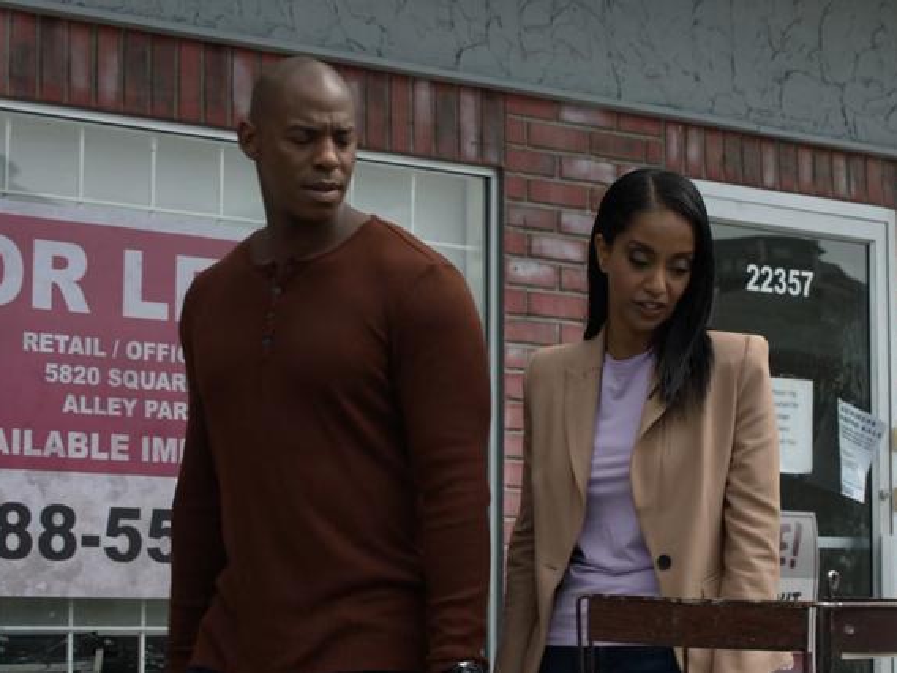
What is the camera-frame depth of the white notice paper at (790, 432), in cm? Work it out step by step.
Edges: (791, 377), (799, 475)
Actual span parallel to the image plane ≈ 34.1 cm
Apparent span = √((799 − 791)² + (475 − 377)²) = 98 px
Focal length ≈ 1920 px
Depth = focal length × actual span / apparent span = 1920 × 34.1 / 98 = 668.1 cm
